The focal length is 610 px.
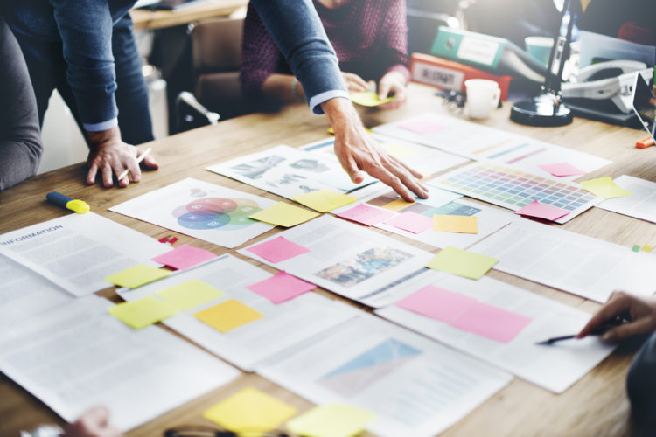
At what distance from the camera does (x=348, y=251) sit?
112 centimetres

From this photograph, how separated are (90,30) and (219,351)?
927 millimetres

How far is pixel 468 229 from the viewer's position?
120cm

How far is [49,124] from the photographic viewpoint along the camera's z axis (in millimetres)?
2961

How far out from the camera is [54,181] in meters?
1.42

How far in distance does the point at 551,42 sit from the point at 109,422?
1964 millimetres

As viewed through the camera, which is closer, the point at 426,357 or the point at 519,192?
the point at 426,357

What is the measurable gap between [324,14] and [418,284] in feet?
4.58

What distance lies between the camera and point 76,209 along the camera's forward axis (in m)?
1.26

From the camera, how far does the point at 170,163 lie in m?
1.52

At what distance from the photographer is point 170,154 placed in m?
1.58

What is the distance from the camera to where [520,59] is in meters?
2.07

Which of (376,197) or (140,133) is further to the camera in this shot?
(140,133)

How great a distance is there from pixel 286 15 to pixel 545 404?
111 cm

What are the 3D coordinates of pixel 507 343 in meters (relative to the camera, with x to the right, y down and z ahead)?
(0.25, 0.18, 0.86)

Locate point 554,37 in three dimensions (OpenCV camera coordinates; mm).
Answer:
(691, -553, 1868)

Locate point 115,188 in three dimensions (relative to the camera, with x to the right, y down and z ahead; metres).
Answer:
(-0.48, -0.07, 1.39)

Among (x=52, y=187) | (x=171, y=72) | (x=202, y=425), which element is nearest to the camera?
(x=202, y=425)

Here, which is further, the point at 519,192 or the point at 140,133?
the point at 140,133

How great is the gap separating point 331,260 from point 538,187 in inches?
23.3

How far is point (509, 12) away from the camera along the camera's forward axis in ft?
8.23

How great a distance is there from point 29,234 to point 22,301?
250mm

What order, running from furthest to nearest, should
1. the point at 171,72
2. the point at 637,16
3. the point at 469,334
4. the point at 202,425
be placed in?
the point at 171,72
the point at 637,16
the point at 469,334
the point at 202,425
